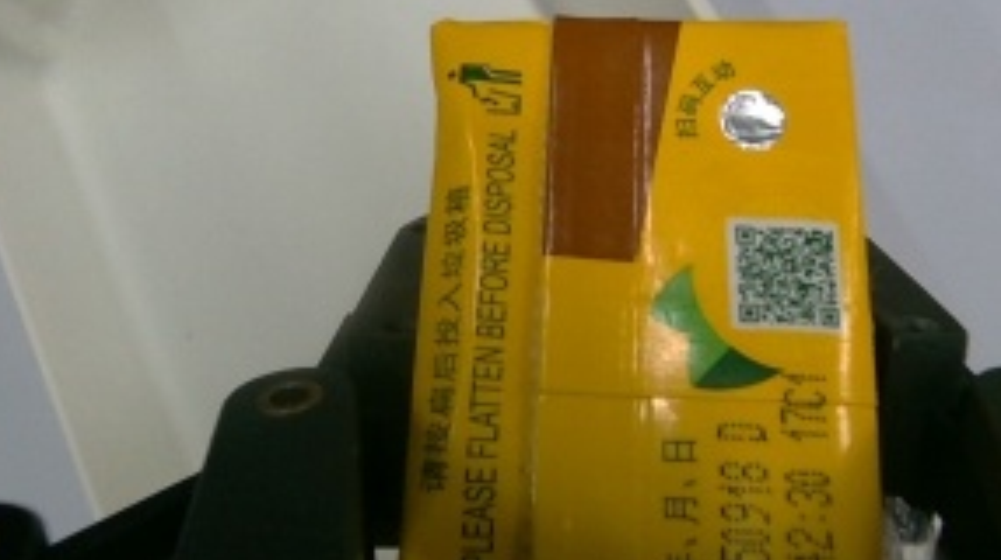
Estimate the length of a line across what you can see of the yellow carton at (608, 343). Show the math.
Actual size ≈ 4.4 cm
Edges: (421, 343), (869, 343)
Apparent size = 869 - 421 = 448 px
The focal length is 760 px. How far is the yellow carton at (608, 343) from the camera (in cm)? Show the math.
Distance = focal length · actual size / apparent size = 760 · 4.4 / 448 = 7.5 cm
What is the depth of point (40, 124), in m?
0.256
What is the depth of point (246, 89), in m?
0.264
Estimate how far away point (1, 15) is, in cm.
24.8
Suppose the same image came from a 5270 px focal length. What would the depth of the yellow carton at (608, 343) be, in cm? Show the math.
Distance = focal length · actual size / apparent size = 5270 · 4.4 / 448 = 51.8 cm
